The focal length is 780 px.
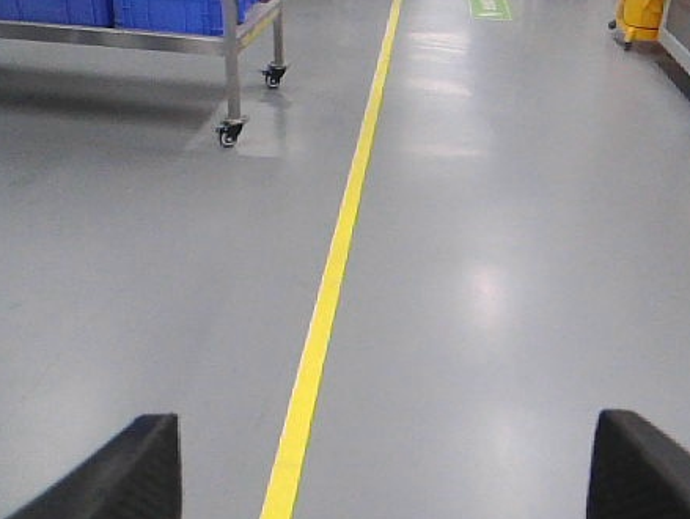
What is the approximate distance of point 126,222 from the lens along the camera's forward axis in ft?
7.972

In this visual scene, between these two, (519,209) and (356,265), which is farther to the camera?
(519,209)

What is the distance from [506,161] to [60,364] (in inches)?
71.29

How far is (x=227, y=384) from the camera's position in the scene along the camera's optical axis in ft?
5.795

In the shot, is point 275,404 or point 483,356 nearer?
point 275,404

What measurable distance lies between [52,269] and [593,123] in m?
2.295

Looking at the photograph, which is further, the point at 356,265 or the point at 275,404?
the point at 356,265

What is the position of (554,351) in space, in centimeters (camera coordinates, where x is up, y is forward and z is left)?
(-22.9, 190.3, -51.8)

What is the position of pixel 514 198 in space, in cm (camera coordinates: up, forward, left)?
(20.9, 265.9, -58.5)

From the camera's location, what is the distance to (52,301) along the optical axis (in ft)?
6.713

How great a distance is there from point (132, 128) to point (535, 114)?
170.3 centimetres

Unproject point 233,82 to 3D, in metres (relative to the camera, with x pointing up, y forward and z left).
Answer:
(0.650, 2.906, 0.408)

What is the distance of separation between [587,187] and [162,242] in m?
1.487

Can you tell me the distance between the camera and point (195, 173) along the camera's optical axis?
9.077 ft

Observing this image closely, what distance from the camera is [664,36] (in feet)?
13.329

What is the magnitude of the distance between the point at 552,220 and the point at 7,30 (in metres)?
2.040

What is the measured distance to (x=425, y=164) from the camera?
290.4 centimetres

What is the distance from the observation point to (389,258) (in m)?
2.283

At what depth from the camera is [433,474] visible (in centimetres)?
153.6

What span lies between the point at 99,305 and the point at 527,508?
46.46 inches

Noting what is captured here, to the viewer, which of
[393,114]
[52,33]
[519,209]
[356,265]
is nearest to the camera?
[356,265]

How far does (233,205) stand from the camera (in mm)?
2558

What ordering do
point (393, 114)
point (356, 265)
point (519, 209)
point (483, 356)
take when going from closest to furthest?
point (483, 356), point (356, 265), point (519, 209), point (393, 114)
